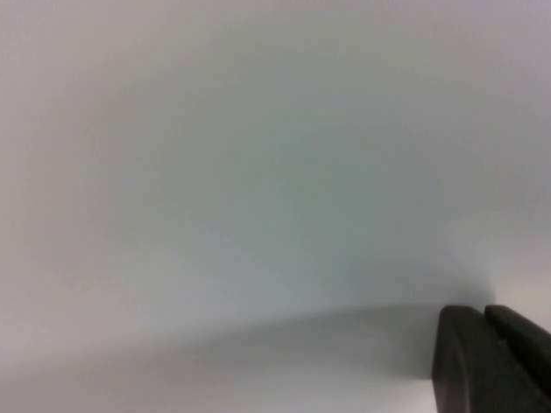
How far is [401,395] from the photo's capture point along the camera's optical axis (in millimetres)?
116

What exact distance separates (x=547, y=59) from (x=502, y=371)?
0.257 feet

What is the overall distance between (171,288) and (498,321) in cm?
6.3

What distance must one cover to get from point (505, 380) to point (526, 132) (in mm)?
65

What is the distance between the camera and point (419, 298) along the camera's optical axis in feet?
0.383

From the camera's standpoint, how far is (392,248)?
0.115 meters

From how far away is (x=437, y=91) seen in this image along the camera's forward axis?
0.118 meters

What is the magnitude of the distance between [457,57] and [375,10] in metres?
0.022

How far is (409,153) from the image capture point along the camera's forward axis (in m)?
0.117

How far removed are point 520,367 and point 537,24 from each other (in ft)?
0.263

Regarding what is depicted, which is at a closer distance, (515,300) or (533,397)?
(533,397)

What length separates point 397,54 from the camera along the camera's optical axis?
0.116 meters

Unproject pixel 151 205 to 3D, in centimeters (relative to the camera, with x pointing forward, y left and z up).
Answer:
(10.4, 2.4, 0.0)

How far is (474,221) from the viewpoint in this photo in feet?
0.393

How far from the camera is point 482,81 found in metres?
0.121

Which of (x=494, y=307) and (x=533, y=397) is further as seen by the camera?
(x=494, y=307)

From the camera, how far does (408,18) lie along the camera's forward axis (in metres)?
0.117

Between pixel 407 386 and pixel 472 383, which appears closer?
pixel 472 383

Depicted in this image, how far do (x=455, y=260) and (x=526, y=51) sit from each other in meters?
0.051

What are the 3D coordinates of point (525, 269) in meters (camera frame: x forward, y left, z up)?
(0.123, -0.057, -0.014)

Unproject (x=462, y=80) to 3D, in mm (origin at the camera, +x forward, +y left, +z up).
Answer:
(120, -42, 28)
